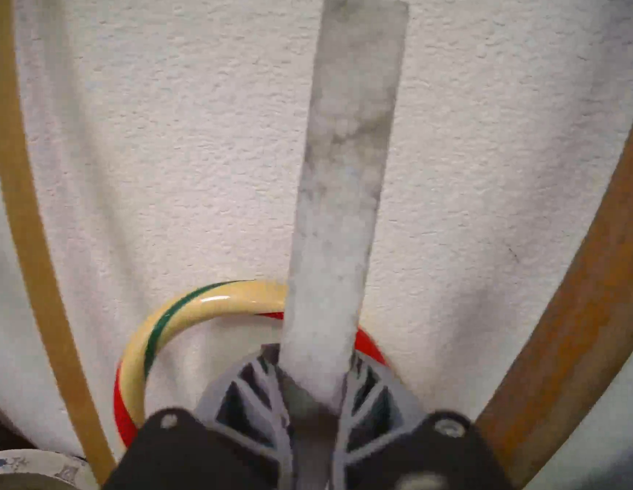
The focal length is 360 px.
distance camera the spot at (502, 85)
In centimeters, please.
About 15.5 cm

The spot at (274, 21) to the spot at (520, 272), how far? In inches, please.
About 7.2 in

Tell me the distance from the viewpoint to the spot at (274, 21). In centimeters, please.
About 16.5 cm

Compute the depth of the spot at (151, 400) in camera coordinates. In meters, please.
About 0.319 m

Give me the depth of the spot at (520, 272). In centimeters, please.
About 19.0 cm

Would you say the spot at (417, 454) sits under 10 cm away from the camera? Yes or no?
Yes

